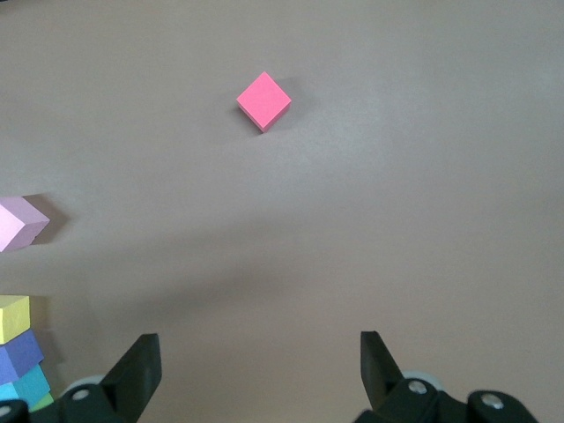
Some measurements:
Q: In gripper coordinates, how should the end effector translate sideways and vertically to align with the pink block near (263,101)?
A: left: 1.7cm; up: 18.5cm
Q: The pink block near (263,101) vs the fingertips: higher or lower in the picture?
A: higher
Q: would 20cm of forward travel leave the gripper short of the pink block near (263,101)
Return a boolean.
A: true
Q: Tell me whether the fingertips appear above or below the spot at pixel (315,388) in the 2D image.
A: above
